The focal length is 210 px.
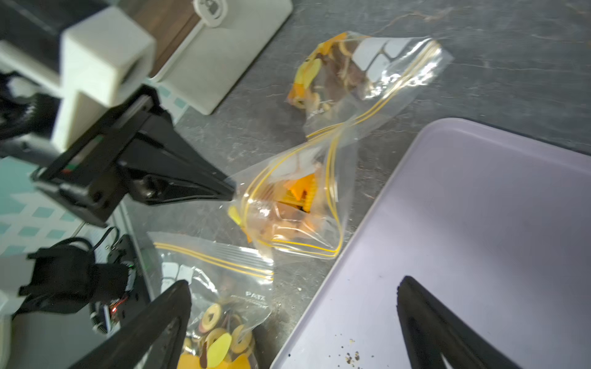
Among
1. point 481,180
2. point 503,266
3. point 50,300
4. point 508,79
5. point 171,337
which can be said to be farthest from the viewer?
point 50,300

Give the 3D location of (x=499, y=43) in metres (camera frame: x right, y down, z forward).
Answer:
(0.268, -0.161, 0.264)

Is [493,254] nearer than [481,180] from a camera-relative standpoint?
Yes

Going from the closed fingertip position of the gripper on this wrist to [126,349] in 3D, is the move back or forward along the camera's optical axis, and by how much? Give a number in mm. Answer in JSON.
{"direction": "back", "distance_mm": 33}

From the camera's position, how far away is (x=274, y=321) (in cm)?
27.5

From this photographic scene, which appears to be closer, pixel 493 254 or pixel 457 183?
pixel 493 254

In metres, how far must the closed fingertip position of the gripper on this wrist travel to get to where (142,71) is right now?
0.133

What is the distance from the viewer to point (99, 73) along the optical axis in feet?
0.307

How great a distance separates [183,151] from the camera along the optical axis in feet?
0.535

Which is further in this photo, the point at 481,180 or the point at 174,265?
the point at 174,265

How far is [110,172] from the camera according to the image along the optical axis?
0.138m

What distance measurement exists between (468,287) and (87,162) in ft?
1.080

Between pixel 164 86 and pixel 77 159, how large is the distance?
12.44 inches

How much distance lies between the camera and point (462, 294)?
202mm

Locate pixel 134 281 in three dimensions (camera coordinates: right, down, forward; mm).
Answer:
(-309, 190, 409)

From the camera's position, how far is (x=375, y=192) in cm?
27.1

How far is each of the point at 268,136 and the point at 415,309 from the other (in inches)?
13.54

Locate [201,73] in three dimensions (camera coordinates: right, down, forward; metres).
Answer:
(-0.180, -0.197, 0.419)

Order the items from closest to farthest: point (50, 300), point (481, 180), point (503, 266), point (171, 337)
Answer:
point (171, 337) < point (503, 266) < point (481, 180) < point (50, 300)

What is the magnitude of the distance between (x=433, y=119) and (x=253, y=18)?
382 millimetres

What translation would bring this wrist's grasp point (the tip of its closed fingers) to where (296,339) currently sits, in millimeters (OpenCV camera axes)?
(7, 134, 159)

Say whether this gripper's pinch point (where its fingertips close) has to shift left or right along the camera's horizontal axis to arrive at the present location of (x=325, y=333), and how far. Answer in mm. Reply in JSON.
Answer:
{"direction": "right", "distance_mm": 40}

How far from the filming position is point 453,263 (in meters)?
0.212

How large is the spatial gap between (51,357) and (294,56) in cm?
80.9

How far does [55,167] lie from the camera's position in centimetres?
12.5

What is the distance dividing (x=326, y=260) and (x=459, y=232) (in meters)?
0.149

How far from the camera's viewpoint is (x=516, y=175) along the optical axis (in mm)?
213
